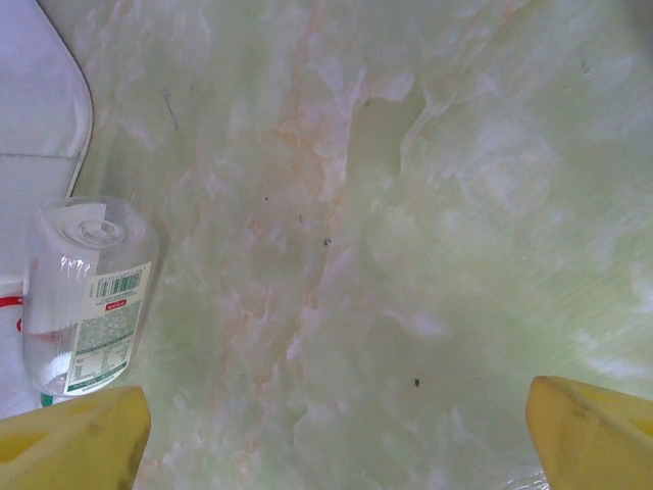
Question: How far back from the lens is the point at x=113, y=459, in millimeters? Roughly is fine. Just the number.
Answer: 81

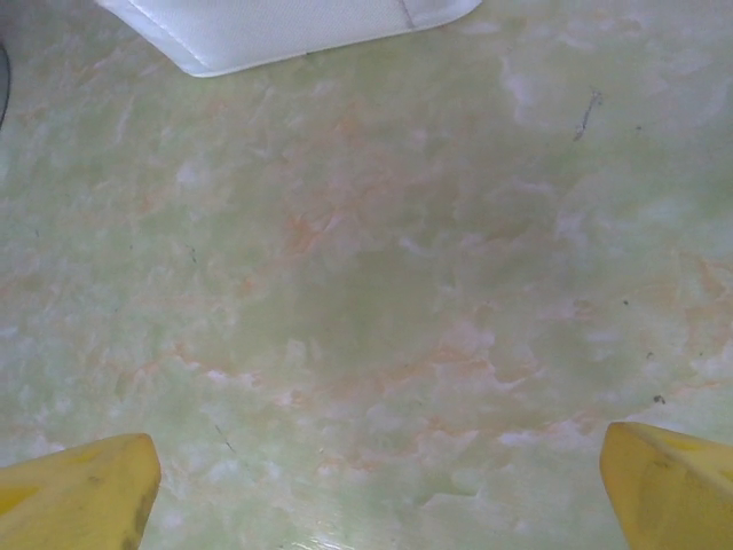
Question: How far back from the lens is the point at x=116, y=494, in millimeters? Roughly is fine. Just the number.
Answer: 81

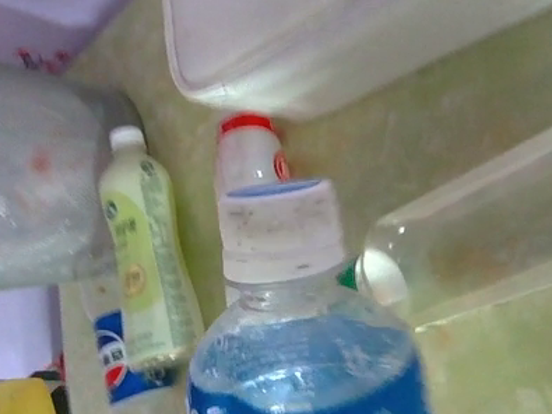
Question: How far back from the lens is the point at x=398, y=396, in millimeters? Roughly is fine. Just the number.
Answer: 127

